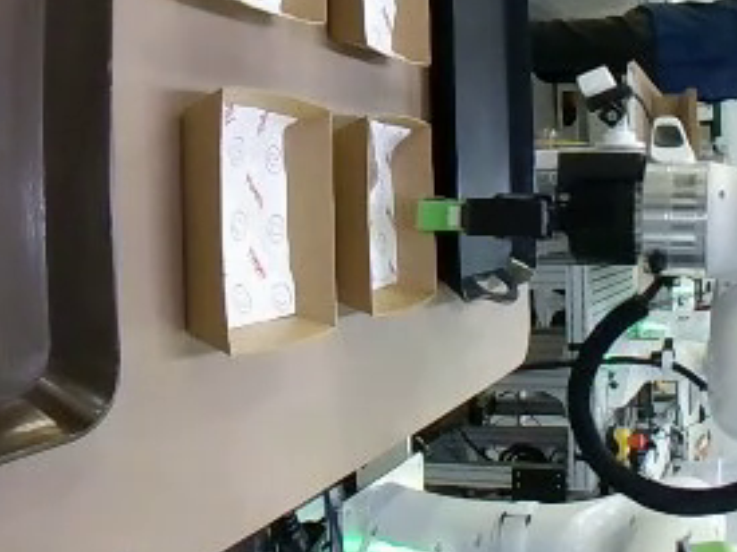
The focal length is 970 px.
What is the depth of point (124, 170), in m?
0.461
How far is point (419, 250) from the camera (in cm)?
82.7
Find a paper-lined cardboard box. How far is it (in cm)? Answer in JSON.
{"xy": [231, 234], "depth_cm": 55.4}
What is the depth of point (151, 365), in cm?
47.9
